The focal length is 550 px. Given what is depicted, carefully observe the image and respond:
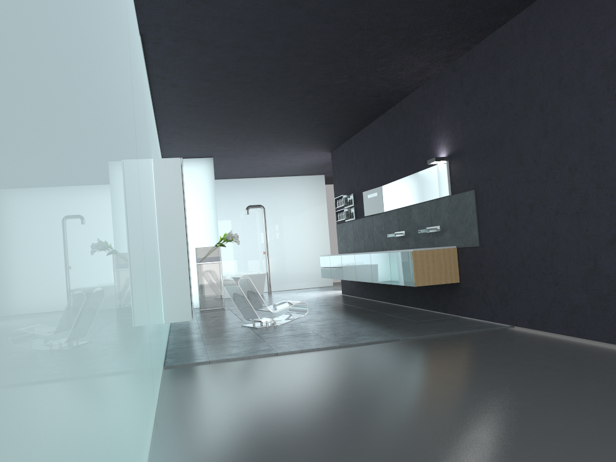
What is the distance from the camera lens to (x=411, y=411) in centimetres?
384

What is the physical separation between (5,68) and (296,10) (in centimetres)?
555

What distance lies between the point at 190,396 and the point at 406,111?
6865mm

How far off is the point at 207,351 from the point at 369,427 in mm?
3826

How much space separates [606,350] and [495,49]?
13.0 feet

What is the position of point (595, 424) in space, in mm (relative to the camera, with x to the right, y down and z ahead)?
(1726, 1160, 3291)

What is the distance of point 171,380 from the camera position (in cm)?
547

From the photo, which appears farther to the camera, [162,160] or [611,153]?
[162,160]

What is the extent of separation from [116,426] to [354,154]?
446 inches

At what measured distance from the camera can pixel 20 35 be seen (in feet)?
3.50

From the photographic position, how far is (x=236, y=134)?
11.7 meters

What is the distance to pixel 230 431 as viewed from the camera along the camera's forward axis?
3702mm

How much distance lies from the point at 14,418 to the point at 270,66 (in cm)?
737

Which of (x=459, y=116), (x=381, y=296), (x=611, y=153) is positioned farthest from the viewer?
(x=381, y=296)

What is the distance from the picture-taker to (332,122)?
11399mm

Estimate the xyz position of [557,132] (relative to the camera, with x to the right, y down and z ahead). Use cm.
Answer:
(273, -108, 607)

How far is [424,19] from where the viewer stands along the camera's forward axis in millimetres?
6565

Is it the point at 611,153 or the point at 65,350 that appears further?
the point at 611,153

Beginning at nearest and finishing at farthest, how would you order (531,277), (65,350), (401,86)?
(65,350) < (531,277) < (401,86)

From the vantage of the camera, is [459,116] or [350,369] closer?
[350,369]

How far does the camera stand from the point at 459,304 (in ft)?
27.7

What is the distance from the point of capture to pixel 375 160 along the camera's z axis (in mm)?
11549

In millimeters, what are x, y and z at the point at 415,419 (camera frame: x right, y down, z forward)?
(717, 1254, 3651)
